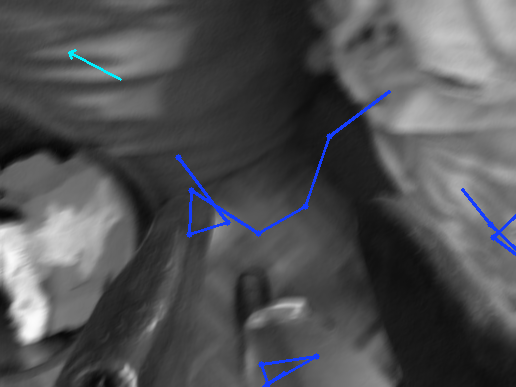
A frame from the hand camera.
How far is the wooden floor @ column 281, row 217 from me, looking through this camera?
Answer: 65.8 cm
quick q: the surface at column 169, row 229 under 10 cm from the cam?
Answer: Yes
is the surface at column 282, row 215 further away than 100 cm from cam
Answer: No
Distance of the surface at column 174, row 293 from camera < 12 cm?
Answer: Yes
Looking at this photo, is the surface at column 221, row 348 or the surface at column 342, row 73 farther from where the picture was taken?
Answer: The surface at column 221, row 348
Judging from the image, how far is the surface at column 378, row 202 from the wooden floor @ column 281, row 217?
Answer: 56.9 cm
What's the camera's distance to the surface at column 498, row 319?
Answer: 5.4 cm
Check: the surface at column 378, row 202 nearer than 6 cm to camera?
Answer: No
